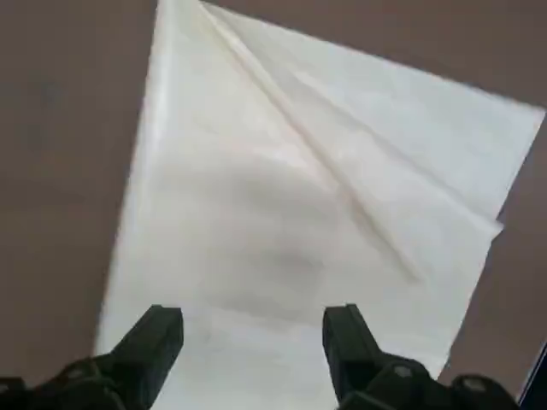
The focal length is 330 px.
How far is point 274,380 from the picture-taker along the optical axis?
1.476 feet

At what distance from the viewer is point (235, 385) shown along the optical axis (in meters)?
0.449

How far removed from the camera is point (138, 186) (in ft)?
1.272

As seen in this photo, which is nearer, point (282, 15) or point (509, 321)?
point (282, 15)

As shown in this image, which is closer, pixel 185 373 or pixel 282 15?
pixel 282 15

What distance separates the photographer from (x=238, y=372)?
0.445 m

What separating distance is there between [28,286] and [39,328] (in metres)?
0.058

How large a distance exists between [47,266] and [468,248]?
52.8cm

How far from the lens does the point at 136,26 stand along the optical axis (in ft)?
1.160

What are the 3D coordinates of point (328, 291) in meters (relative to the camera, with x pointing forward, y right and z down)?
(0.423, 0.067, 0.107)

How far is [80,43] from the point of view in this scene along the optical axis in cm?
35.5

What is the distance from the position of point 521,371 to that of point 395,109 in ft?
1.354

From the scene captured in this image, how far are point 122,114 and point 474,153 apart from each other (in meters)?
0.415

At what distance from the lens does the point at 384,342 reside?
1.454 ft

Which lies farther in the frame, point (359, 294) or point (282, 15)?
point (359, 294)

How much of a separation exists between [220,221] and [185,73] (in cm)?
17.2

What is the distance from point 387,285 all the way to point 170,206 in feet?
0.952

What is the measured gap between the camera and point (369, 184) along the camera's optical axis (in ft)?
1.299

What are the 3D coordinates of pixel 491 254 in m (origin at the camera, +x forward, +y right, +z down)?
(0.424, 0.279, 0.059)

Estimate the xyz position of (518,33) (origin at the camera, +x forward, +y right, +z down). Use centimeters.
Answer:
(37.0, 27.3, -19.7)

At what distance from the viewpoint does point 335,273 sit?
16.48 inches
